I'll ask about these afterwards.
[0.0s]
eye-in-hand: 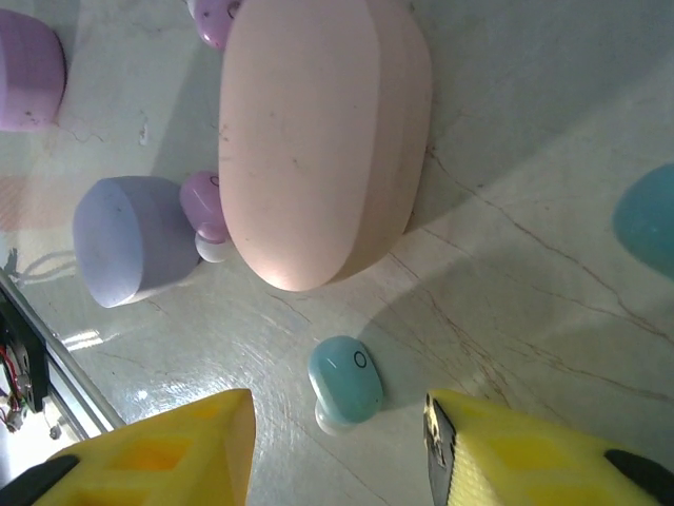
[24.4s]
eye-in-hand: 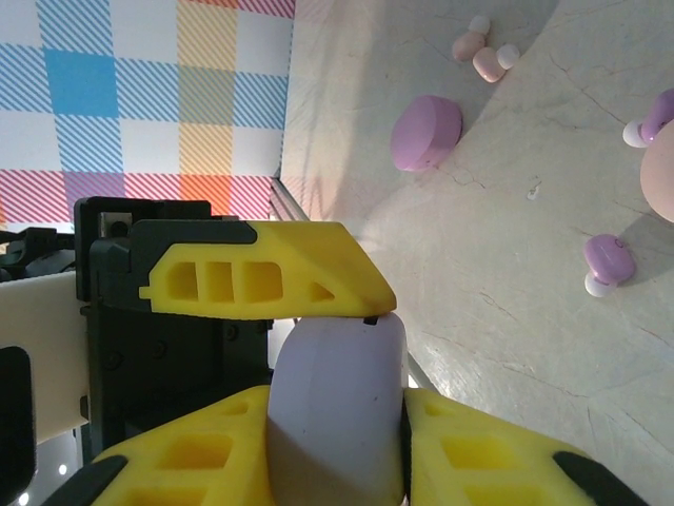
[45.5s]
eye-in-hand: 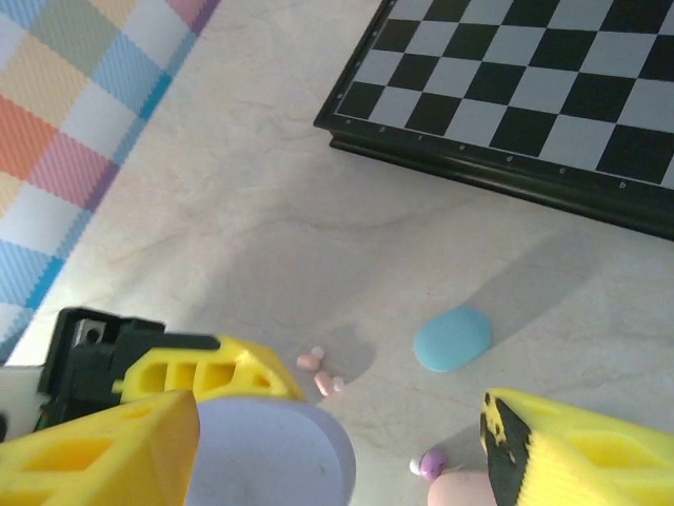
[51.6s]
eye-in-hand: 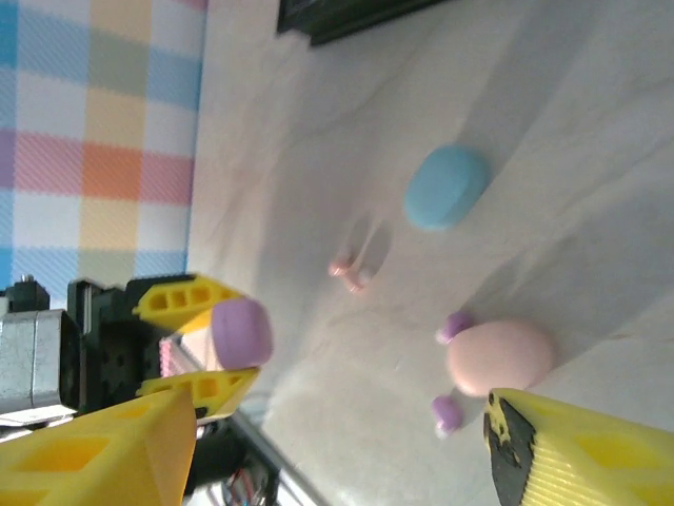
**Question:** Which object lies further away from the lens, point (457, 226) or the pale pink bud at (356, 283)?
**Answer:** pale pink bud at (356, 283)

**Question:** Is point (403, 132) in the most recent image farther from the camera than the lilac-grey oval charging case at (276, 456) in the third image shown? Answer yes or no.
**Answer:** yes

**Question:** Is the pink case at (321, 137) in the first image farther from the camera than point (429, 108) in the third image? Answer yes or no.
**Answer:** no

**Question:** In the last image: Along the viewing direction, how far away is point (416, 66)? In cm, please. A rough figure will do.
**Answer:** 32

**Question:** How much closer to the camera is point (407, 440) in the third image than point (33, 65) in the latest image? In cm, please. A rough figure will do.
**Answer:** 28

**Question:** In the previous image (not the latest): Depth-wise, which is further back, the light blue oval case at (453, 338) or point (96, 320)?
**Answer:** light blue oval case at (453, 338)

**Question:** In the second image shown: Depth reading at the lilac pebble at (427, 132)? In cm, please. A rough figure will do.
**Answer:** 27

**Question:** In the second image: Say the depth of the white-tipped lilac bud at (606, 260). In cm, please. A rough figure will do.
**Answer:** 17

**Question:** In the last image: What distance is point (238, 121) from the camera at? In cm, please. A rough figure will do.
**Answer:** 57

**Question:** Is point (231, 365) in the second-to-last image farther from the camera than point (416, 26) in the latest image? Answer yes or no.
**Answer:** no

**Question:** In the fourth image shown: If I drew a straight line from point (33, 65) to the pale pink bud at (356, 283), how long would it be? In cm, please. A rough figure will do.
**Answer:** 61

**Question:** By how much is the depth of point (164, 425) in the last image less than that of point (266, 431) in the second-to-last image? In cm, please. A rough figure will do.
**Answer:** 4

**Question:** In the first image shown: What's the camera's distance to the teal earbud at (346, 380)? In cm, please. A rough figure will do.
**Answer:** 10

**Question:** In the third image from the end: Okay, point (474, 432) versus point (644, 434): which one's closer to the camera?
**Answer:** point (474, 432)

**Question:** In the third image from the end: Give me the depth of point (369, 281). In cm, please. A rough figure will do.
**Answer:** 10

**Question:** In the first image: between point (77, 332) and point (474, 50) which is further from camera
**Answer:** point (77, 332)

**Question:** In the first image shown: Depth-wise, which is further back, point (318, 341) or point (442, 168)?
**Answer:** point (318, 341)

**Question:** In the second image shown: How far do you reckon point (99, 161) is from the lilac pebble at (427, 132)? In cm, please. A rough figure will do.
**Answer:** 58

